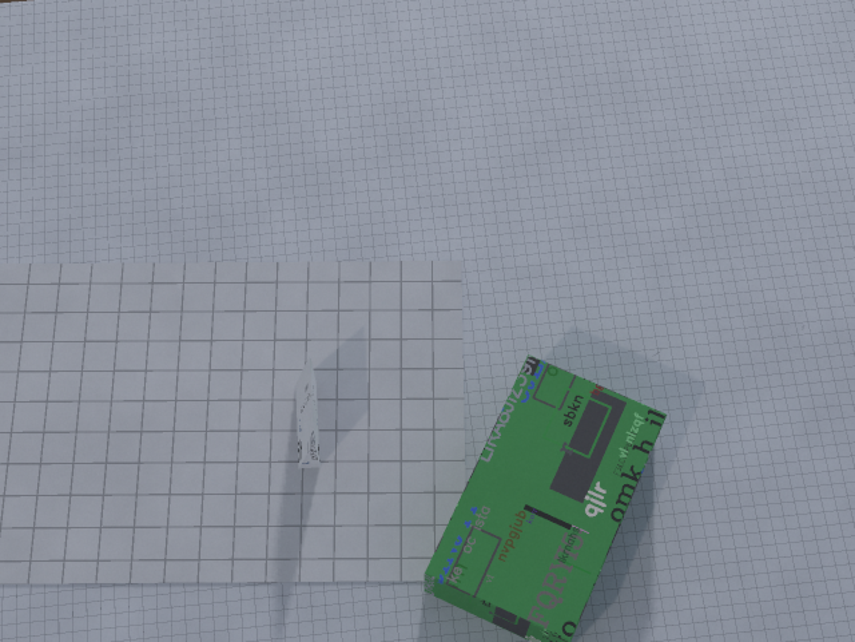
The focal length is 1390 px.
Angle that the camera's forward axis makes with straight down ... 23 deg
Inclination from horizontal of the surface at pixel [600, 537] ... 0 deg
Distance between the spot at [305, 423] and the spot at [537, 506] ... 148 millimetres
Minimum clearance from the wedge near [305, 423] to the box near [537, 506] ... 90 millimetres
